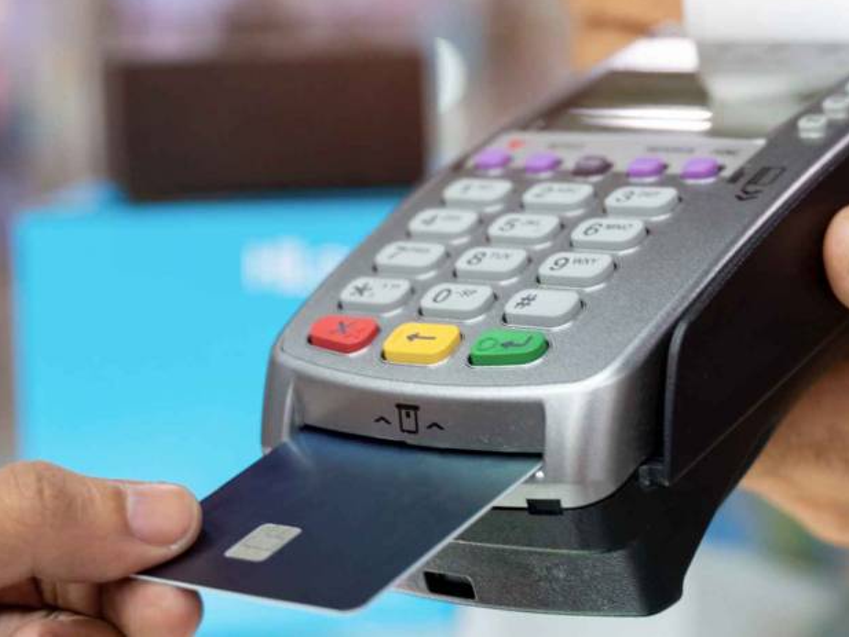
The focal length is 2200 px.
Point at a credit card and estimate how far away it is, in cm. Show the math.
Position in the image: (337, 519)
Endpoints: (139, 575), (540, 462)
Apparent size = √((540 − 139)² + (575 − 462)²) = 417 px
True size ≈ 7.2 cm
Distance = focal length × true size / apparent size = 2200 × 7.2 / 417 = 38.0 cm
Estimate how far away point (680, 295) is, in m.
0.405
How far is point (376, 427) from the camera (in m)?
0.408
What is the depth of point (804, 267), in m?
0.437
